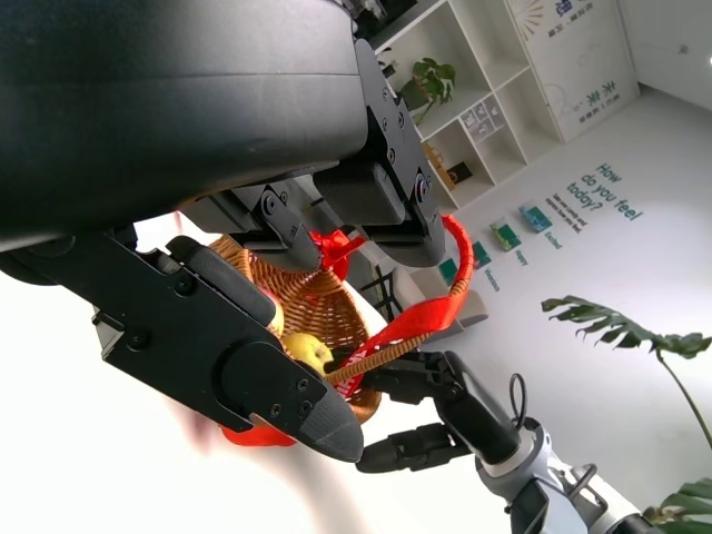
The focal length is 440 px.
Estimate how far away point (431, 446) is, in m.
0.357
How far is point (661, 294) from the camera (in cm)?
266.0
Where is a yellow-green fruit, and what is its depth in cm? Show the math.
Location: (305, 347)
Opposite edges: (285, 336), (328, 361)
Apparent size = sqrt((328 - 285)^2 + (361 - 336)^2) = 50 px
True size: about 4.1 cm
Depth = focal length * true size / apparent size = 440 * 4.1 / 50 = 36.1 cm
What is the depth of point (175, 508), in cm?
26.3
